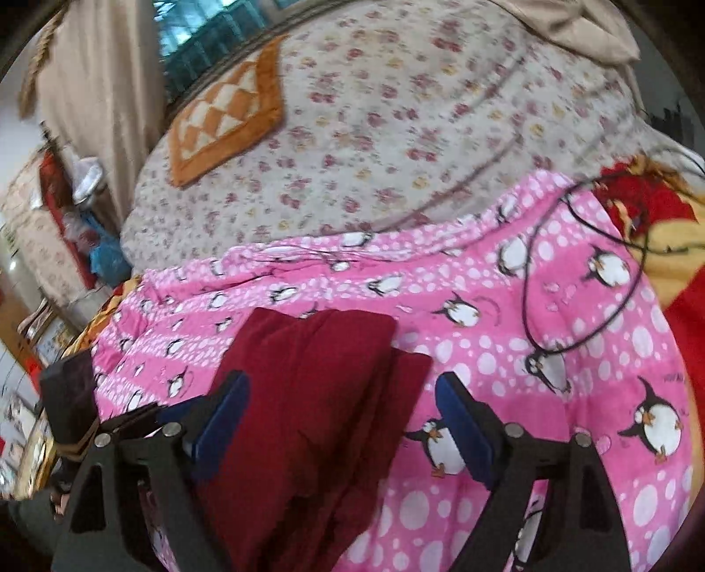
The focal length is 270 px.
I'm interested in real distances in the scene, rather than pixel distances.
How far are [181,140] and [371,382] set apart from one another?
750mm

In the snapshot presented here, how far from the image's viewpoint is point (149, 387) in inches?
13.77

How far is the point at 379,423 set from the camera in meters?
0.168

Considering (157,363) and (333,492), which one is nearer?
(333,492)

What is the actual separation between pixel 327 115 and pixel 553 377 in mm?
507

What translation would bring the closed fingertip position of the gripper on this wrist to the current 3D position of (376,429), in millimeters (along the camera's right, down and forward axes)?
(23, 49, 36)

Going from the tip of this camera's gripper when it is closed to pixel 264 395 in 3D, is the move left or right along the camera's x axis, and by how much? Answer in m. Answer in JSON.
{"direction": "left", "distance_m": 0.061}

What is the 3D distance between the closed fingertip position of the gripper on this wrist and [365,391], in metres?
0.057

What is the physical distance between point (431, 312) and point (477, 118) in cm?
32.8

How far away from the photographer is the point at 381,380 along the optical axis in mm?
186

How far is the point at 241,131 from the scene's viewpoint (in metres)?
0.463

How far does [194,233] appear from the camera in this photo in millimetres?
631

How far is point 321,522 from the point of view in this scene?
4.73 inches

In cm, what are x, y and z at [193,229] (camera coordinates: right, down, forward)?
(-39.4, -19.2, 63.1)

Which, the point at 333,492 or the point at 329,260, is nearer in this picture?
the point at 333,492

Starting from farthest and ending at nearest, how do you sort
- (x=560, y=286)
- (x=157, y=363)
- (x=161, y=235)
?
1. (x=161, y=235)
2. (x=157, y=363)
3. (x=560, y=286)

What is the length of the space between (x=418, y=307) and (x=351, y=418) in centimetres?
15.9

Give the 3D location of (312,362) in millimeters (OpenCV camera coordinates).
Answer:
(-22, 47, 205)

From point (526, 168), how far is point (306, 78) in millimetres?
418

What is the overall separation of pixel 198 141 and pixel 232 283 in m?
0.378

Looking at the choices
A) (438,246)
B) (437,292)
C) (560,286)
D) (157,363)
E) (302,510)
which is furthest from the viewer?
(157,363)

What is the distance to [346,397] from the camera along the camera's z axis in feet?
0.558

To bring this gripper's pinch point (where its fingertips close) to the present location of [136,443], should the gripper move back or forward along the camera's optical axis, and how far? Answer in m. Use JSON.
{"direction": "back", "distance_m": 0.069}

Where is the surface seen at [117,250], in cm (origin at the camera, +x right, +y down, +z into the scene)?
(-106.1, -24.3, 94.3)

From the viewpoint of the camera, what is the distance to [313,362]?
0.205 meters

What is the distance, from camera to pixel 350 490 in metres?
0.135

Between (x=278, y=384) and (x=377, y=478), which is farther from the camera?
(x=278, y=384)
